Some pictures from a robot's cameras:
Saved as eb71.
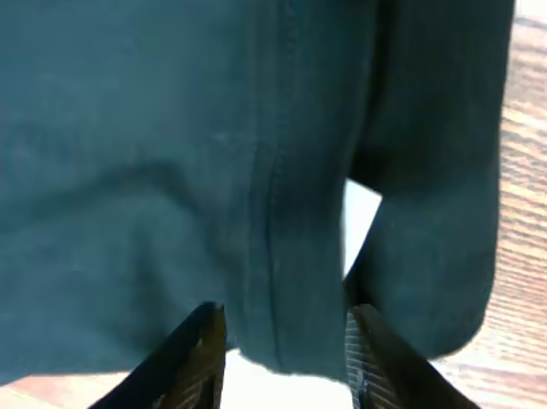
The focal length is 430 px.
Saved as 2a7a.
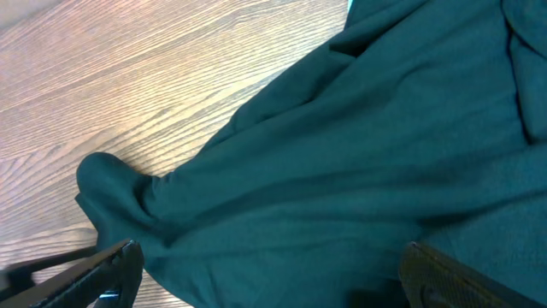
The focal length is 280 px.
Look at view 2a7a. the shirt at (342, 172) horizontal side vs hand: right
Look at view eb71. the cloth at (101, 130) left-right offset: 7 cm to the left
